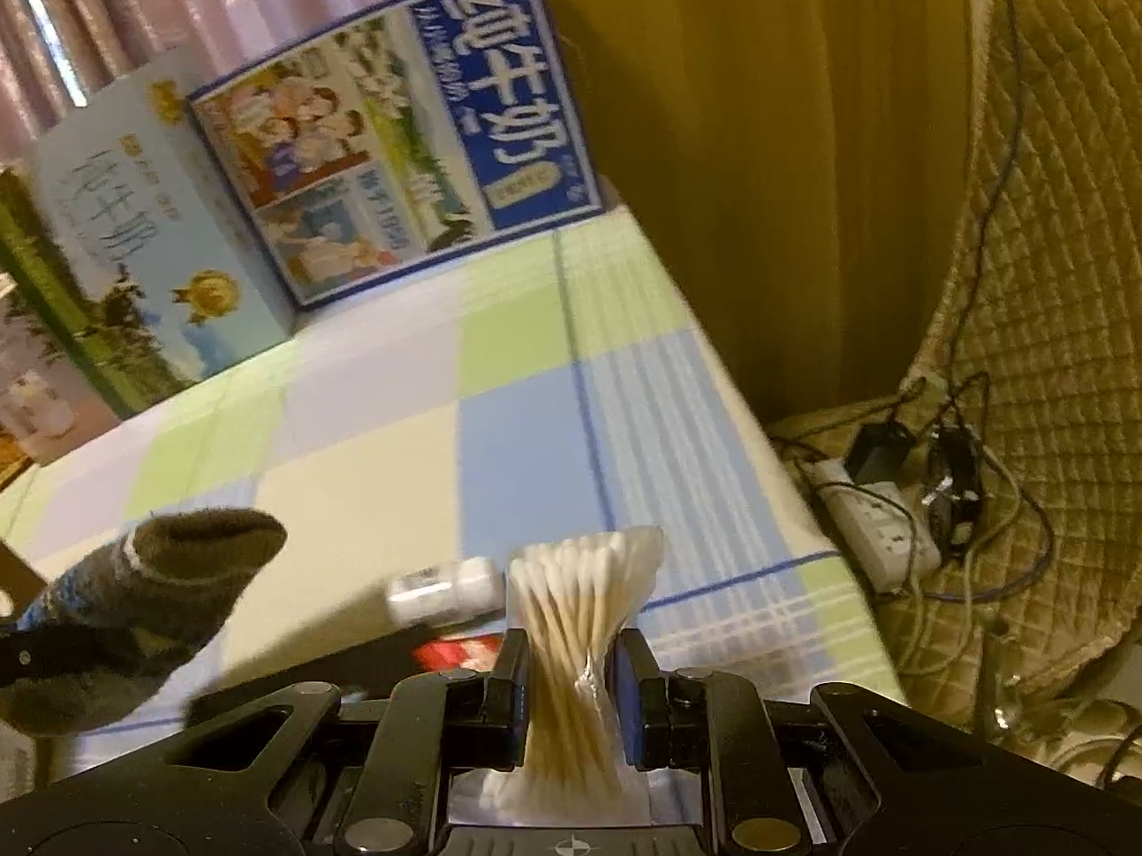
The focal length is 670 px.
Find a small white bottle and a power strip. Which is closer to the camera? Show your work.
Small white bottle: at (442, 594), depth ≈ 27.9 cm
Power strip: at (874, 530), depth ≈ 58.0 cm
Comparison: 27.9 < 58.0
Closer: small white bottle
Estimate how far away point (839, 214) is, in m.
0.654
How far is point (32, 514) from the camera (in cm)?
48.7
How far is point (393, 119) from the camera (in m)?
0.427
